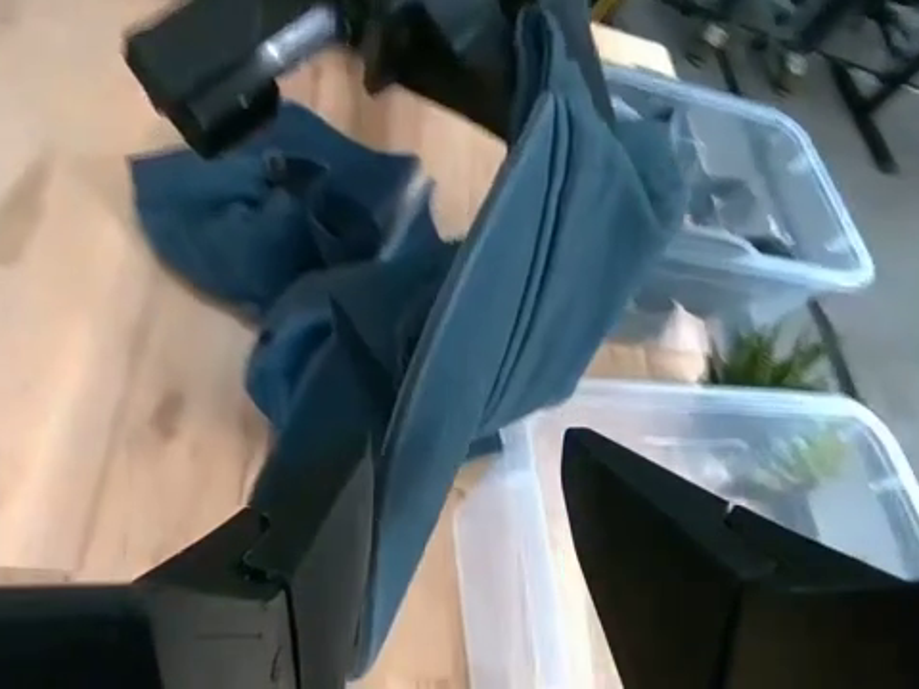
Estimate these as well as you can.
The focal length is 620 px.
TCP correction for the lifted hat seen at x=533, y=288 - Right by 1.9 cm, then up by 1.3 cm.
